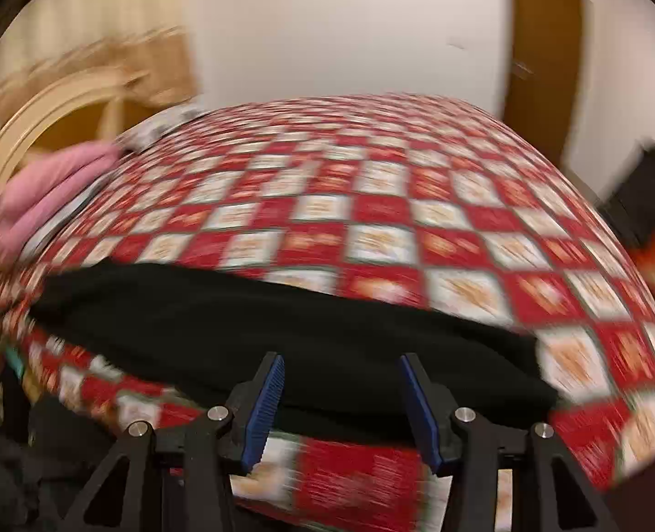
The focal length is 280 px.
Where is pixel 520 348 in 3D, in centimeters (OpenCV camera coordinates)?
(16.0, 6.6, 18.6)

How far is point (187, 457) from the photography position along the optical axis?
0.051m

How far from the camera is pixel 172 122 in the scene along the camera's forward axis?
1.141 metres

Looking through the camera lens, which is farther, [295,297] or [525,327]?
[295,297]

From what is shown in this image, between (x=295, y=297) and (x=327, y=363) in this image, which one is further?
(x=295, y=297)

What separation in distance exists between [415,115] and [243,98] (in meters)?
1.774

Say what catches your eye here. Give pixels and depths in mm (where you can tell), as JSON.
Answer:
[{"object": "headboard", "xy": [29, 135]}, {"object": "pants", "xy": [289, 331], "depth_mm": 270}]

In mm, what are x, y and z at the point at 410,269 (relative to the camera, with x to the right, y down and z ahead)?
(98, 3, 324)

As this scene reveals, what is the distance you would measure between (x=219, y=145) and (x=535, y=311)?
0.924 metres

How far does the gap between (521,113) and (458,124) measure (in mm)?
1808

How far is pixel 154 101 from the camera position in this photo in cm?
127.0

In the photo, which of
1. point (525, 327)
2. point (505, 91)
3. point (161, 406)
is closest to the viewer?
point (525, 327)

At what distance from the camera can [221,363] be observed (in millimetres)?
264

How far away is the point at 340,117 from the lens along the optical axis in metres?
0.952

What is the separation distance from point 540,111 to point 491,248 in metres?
2.583

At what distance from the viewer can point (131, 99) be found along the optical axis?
1.101m

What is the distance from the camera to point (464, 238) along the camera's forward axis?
367 mm

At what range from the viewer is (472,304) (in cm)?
26.3
